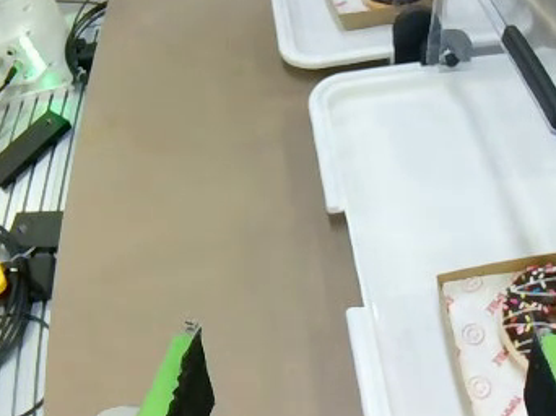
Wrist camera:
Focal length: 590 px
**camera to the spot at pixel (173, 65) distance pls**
0.716 m.

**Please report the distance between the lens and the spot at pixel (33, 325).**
0.688 m.

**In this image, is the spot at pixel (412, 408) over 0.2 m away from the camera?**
Yes.

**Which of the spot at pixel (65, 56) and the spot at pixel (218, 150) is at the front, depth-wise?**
The spot at pixel (218, 150).

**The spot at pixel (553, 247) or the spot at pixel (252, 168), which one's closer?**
The spot at pixel (553, 247).

